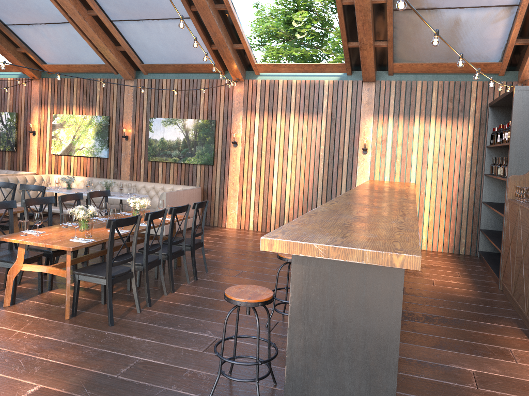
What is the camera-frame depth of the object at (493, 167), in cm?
806.6
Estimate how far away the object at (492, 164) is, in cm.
815.5
